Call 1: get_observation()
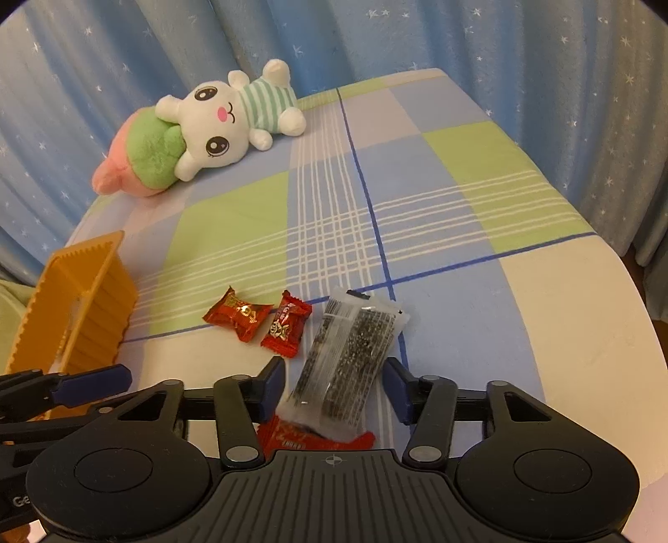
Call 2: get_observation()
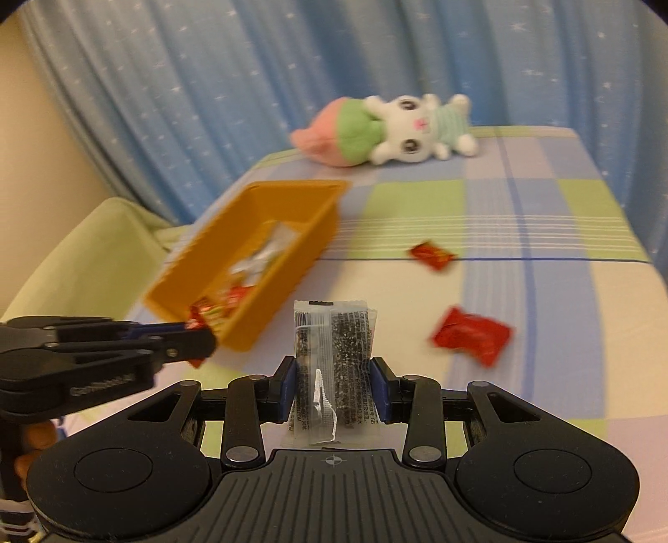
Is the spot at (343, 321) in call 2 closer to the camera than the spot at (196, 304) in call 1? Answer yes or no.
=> yes
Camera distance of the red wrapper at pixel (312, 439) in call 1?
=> approx. 13.9 cm
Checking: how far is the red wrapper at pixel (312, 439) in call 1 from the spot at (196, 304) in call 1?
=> approx. 16.3 cm
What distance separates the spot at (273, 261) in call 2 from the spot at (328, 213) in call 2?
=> approx. 10.4 cm
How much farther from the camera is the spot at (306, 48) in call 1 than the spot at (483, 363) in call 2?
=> 23.6 cm
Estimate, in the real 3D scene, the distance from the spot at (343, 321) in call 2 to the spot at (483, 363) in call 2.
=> approx. 14.1 cm
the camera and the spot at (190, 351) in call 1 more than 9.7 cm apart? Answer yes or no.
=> yes
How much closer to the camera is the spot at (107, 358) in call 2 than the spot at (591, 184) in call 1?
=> 59.3 cm
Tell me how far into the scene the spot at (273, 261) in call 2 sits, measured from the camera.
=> approx. 42.2 cm
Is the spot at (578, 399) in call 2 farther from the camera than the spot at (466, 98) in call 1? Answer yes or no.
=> no
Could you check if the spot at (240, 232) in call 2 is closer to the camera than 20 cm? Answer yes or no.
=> no
